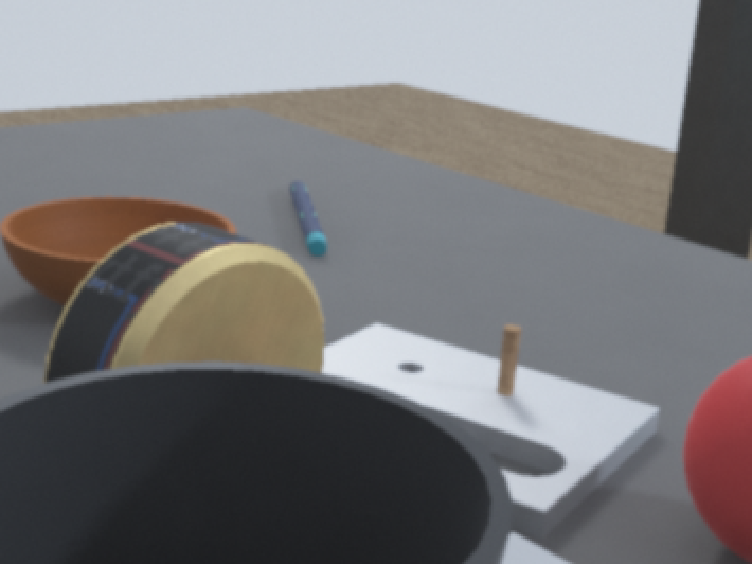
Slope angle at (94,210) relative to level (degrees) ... 74
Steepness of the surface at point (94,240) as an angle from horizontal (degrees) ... 53
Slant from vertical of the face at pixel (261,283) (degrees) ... 0
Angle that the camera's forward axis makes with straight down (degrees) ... 71
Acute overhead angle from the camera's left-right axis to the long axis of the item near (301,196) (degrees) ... 81
